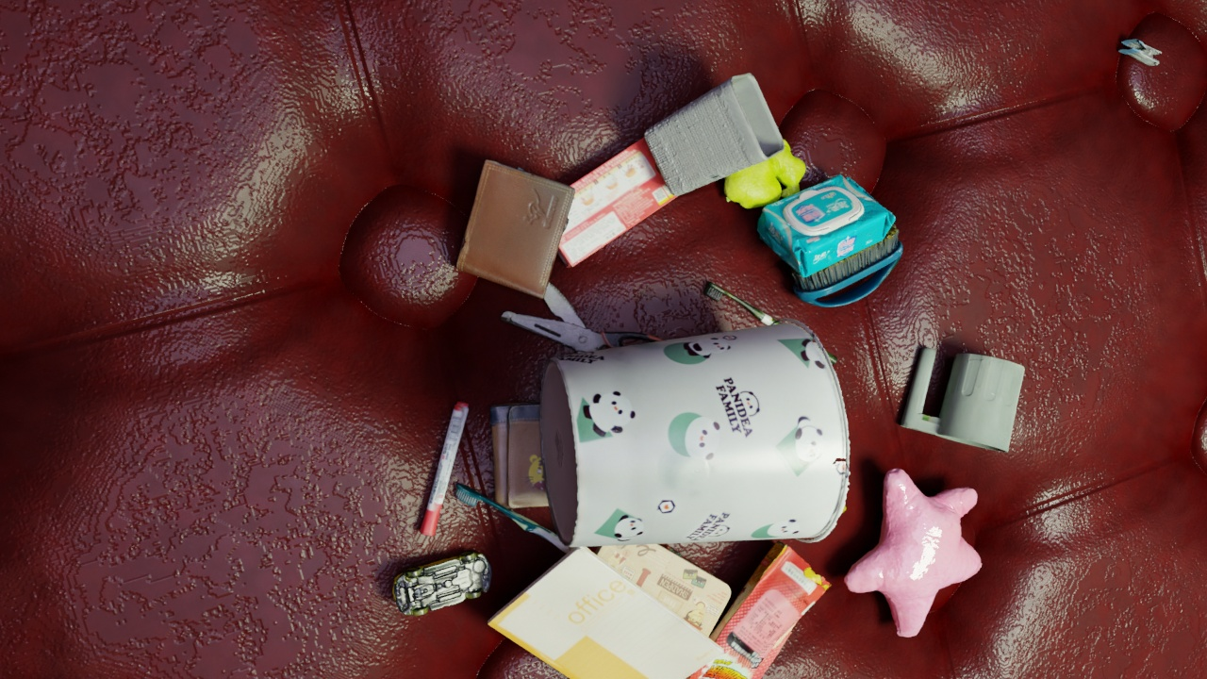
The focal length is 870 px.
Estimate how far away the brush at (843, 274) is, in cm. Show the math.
Opposite edges: (797, 296), (902, 247)
True span across the line of sight ≈ 13.6 cm
Span in pixels = √((902 - 797)² + (296 - 247)²) = 116 px
Depth = focal length · true span / span in pixels = 870 · 13.6 / 116 = 102.0 cm
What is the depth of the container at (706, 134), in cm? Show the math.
Opposite edges: (654, 160), (769, 108)
True span across the line of sight ≈ 13.4 cm
Span in pixels = √((769 - 654)² + (160 - 108)²) = 126 px
Depth = focal length · true span / span in pixels = 870 · 13.4 / 126 = 92.5 cm
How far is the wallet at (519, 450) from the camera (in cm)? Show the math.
Opposite edges: (516, 404), (522, 508)
True span across the line of sight ≈ 11.2 cm
Span in pixels = √((522 - 516)² + (508 - 404)²) = 104 px
Depth = focal length · true span / span in pixels = 870 · 11.2 / 104 = 93.7 cm
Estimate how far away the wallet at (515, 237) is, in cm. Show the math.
Opposite edges: (528, 172), (494, 283)
True span across the line of sight ≈ 12.1 cm
Span in pixels = √((528 - 494)² + (283 - 172)²) = 116 px
Depth = focal length · true span / span in pixels = 870 · 12.1 / 116 = 90.8 cm
